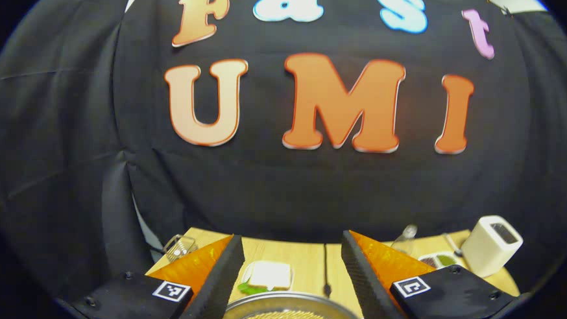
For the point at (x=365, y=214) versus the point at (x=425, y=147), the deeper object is the point at (x=365, y=214).
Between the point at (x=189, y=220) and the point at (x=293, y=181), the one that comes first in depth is the point at (x=293, y=181).
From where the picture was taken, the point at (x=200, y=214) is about 80 cm away.
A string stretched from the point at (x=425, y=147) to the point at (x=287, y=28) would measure 55 cm.
